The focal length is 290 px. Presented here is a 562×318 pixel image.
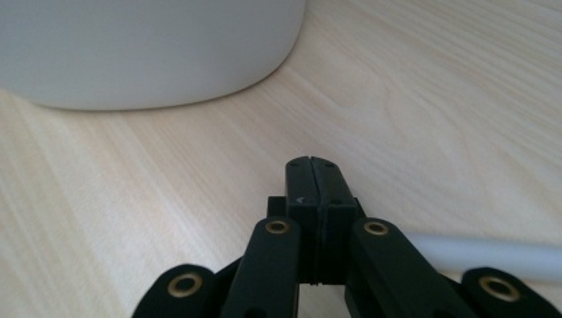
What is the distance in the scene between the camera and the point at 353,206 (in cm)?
7.5

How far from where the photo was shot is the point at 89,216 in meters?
0.125

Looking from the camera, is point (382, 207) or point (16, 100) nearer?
point (382, 207)

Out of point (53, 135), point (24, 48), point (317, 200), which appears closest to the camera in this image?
point (317, 200)

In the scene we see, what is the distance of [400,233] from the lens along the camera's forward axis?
6.8 centimetres

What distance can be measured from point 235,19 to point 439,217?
11.0cm

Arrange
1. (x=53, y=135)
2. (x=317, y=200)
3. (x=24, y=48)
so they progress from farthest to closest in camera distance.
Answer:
(x=53, y=135) > (x=24, y=48) > (x=317, y=200)

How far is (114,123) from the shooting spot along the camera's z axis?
0.147 m

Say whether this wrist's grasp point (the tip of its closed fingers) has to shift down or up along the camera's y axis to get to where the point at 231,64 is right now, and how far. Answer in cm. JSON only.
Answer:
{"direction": "up", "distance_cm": 4.9}

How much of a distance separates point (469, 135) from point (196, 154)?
0.122 metres

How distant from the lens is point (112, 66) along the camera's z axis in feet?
0.393

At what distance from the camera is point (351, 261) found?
74 mm

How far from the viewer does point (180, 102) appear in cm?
14.3

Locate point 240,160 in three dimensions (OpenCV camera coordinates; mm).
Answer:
(-18, 1, 130)

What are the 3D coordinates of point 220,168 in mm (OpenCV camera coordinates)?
(-27, 5, 129)

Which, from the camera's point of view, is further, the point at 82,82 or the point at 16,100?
the point at 16,100

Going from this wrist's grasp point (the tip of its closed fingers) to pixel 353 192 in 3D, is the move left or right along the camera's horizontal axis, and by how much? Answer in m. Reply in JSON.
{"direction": "right", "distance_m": 0.021}

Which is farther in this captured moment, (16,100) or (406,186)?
(16,100)

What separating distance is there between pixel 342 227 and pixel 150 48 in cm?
9.9

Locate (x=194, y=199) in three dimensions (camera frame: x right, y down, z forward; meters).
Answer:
(-0.037, 0.017, 0.124)

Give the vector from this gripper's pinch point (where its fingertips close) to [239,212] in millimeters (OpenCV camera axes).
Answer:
(-26, 16, 7)

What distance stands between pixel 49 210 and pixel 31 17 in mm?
79

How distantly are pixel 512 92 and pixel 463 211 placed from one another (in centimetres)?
6.7

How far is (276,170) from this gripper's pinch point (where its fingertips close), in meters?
0.018

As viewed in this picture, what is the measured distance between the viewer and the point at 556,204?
108 millimetres

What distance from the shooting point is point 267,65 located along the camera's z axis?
0.143 metres

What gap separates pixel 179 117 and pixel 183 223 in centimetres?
5.5
